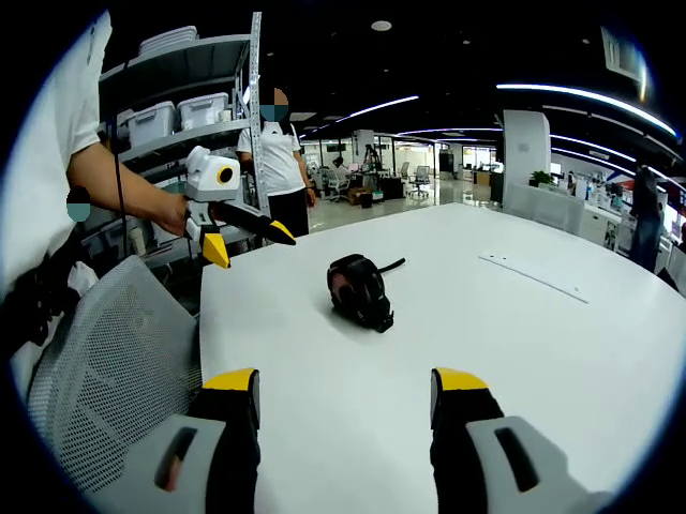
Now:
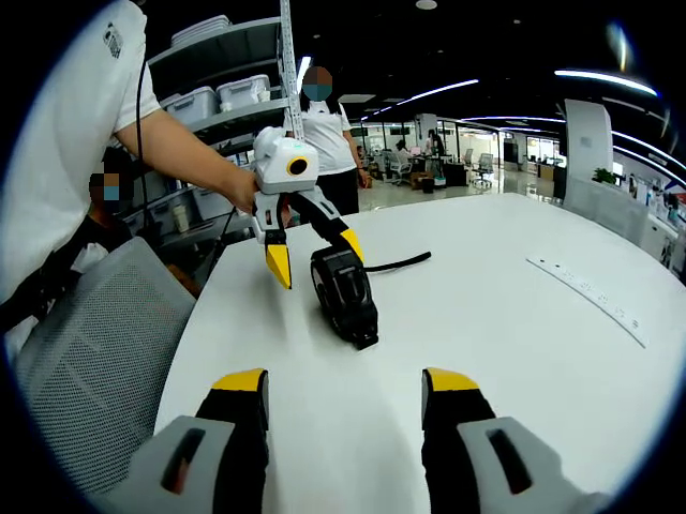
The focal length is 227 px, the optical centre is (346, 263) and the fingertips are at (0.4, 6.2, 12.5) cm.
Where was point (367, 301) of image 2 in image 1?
[383, 295]
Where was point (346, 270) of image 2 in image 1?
[371, 271]
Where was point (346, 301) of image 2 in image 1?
[372, 296]
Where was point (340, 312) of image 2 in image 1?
[364, 305]
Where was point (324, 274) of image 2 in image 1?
[350, 277]
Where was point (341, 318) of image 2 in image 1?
[365, 311]
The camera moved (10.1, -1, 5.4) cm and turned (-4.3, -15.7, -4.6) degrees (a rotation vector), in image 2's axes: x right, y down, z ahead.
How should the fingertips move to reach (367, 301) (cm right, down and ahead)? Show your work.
Same point in image 1: (383, 295)
Lens distortion: small
Corrected for the turn = (383, 295) rotated by (4.3, 15.7, 4.6) degrees = (449, 285)
Parallax in x = 449 − 367 = 82 px
Pixels from centre = 449 − 346 = 103 px
Depth = (focal length × move right − pixels from centre × move ahead) ÷ parallax = (227 × 10.1 − 103 × 5.4) ÷ 82 = (2292.7 − 556.2) ÷ 82 = 1736.5 ÷ 82 = 21.2 cm
Right of the camera = (x − centre x) × depth ÷ focal length = (367 − 346) × 21.2 ÷ 227 = 2.0 cm
Down from the camera = (y − centre y) × depth ÷ focal length = (301 − 263) × 21.2 ÷ 227 = 3.5 cm
From the fingertips = (right, down, depth) − fingertips = (2.0, 3.5, 21.2) − (0.4, 6.2, 12.5) = (1.6, -2.7, 8.7) cm
Between the fingers? no
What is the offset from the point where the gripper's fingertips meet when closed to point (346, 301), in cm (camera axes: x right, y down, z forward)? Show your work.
Same point in image 1: (372, 296)
Lens distortion: small
Corrected for the turn = (372, 296) rotated by (4.3, 15.7, 4.6) degrees = (436, 285)
Parallax in x = 436 − 346 = 90 px
Pixels from centre = 436 − 346 = 90 px
Depth = (focal length × move right − pixels from centre × move ahead) ÷ parallax = (227 × 10.1 − 90 × 5.4) ÷ 90 = (2292.7 − 486) ÷ 90 = 1806.7 ÷ 90 = 20.1 cm
Right of the camera = (x − centre x) × depth ÷ focal length = (346 − 346) × 20.1 ÷ 227 = 0.0 cm
Down from the camera = (y − centre y) × depth ÷ focal length = (301 − 263) × 20.1 ÷ 227 = 3.4 cm
From the fingertips = (right, down, depth) − fingertips = (0.0, 3.4, 20.1) − (0.4, 6.2, 12.5) = (-0.4, -2.8, 7.6) cm
Between the fingers? no
